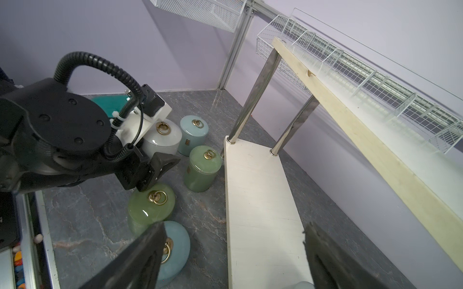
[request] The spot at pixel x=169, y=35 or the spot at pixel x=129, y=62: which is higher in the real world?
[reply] The spot at pixel x=169, y=35.
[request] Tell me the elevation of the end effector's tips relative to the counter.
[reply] 28.6cm.
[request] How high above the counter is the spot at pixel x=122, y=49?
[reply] 11.2cm.
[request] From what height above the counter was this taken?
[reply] 37.9cm.
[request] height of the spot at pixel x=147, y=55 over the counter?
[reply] 10.6cm.
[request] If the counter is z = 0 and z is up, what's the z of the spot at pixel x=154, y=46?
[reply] 13.7cm.
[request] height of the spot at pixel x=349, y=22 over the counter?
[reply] 45.3cm.
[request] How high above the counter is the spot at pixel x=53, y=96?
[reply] 24.9cm.
